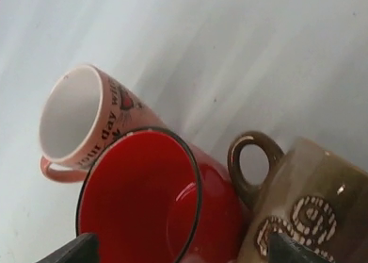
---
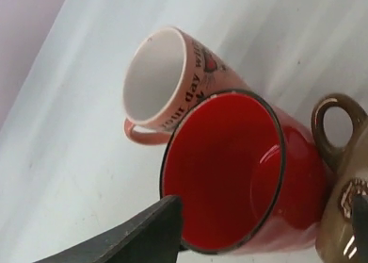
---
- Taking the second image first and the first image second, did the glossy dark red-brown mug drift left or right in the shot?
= left
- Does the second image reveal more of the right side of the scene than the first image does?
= no
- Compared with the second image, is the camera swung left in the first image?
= no
